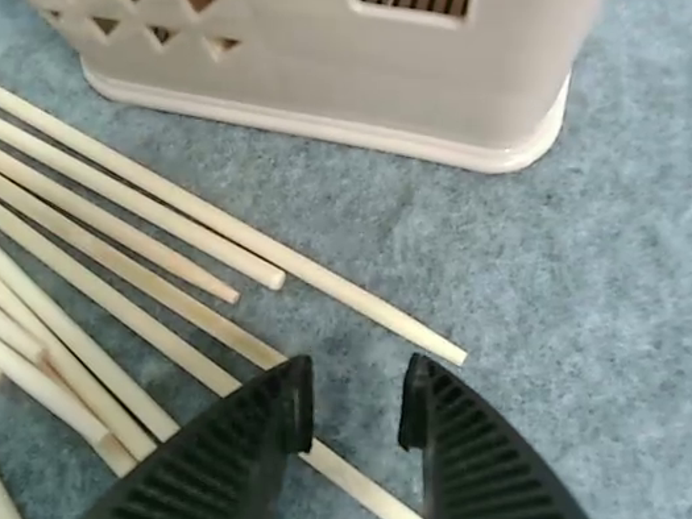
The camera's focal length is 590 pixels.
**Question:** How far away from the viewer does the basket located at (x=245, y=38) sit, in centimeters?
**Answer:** 13.7 cm

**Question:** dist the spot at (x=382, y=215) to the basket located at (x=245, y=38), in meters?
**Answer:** 0.057 m

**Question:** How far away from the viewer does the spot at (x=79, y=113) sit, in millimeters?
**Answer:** 181 mm

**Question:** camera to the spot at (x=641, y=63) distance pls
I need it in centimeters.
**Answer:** 16.8 cm

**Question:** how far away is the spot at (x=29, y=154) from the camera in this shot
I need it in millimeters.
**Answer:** 175 mm

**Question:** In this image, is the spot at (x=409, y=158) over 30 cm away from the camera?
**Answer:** No

